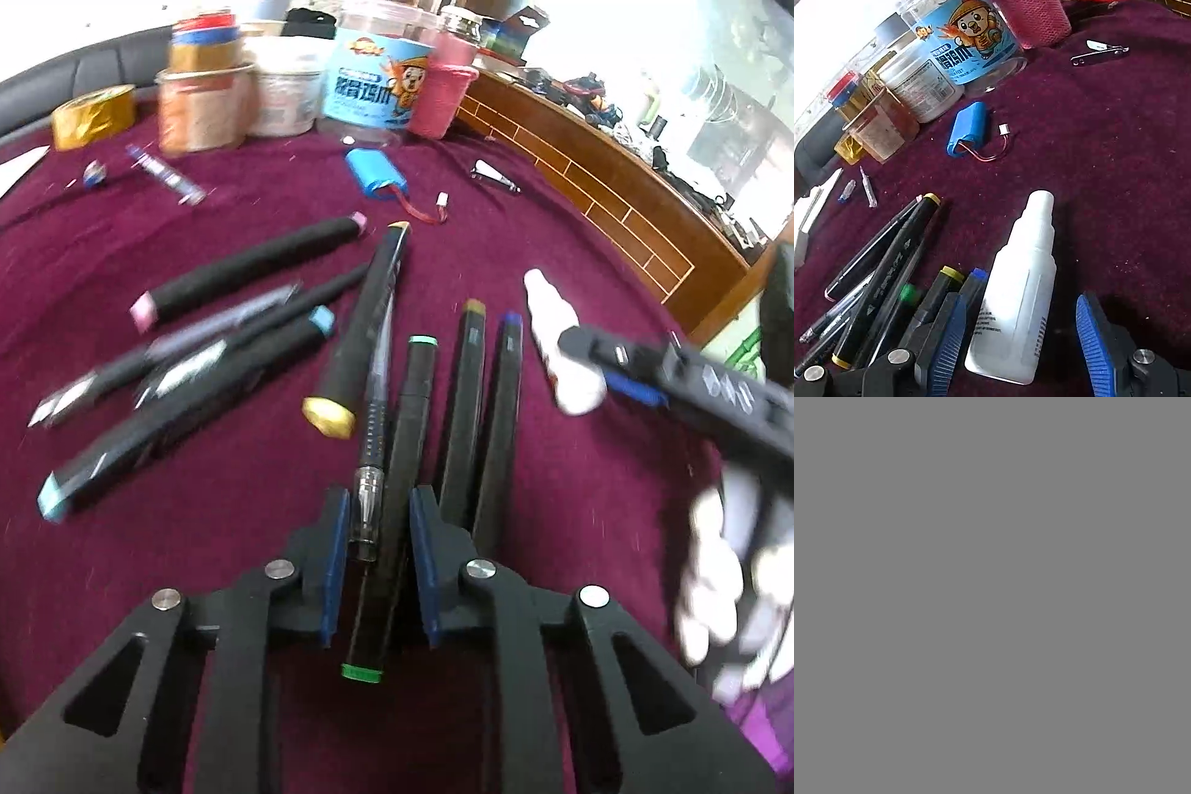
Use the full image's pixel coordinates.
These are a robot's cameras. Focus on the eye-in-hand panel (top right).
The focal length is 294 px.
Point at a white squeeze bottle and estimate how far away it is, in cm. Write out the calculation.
Pixel: (1020, 286)
Endpoints: (989, 277), (1052, 293)
Apparent span = √((1052 − 989)² + (293 − 277)²) = 65 px
Actual span ≈ 2.9 cm
Distance = focal length × actual span / apparent span = 294 × 2.9 / 65 = 13.1 cm
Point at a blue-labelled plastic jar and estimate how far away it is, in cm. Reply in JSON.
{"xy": [963, 38], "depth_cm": 27.5}
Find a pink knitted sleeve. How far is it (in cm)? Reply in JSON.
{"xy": [1030, 7], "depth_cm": 28.3}
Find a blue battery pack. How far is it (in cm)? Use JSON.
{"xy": [968, 126], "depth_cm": 26.3}
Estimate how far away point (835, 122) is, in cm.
127.9
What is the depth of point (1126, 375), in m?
0.071
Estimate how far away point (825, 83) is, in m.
1.298
